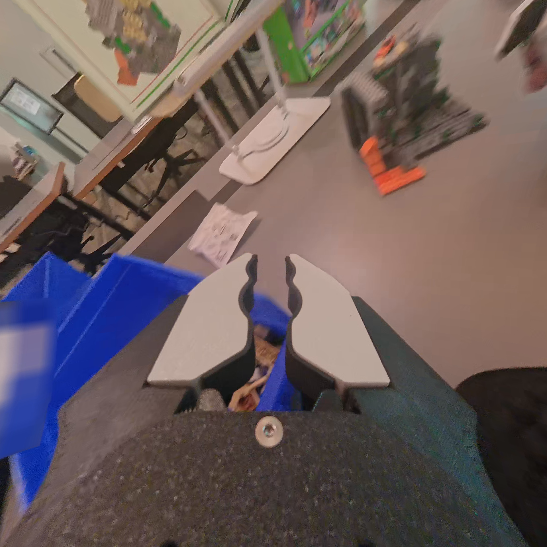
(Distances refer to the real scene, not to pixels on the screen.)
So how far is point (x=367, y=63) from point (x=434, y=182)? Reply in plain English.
Best guess: 347 mm.
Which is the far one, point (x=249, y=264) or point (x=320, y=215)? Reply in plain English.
That would be point (x=320, y=215).
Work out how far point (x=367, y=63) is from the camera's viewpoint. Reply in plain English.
Estimated at 437 mm.
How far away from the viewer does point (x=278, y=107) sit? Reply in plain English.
Its depth is about 479 mm.
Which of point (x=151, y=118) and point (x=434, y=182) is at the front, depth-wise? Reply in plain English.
I'd say point (x=434, y=182).
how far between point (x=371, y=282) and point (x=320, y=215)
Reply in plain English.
It comes to 123 mm.
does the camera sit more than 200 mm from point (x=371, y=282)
Yes.
